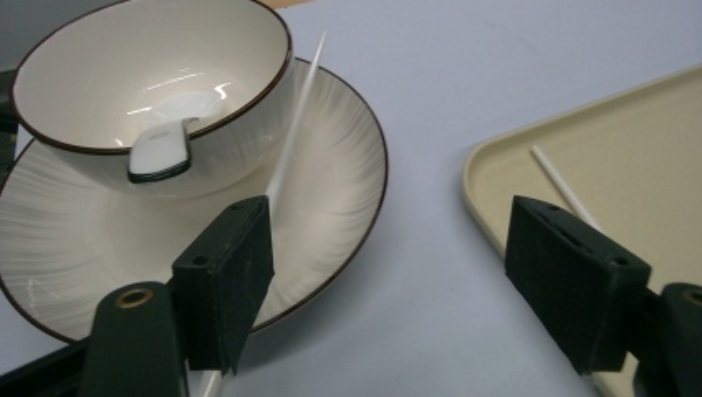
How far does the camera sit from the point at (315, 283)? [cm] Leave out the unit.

15

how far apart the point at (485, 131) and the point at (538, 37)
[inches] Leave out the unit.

5

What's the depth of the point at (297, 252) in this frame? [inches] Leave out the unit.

7

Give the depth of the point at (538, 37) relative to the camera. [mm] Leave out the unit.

288

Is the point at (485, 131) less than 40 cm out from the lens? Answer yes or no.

Yes.

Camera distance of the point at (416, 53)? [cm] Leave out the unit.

27

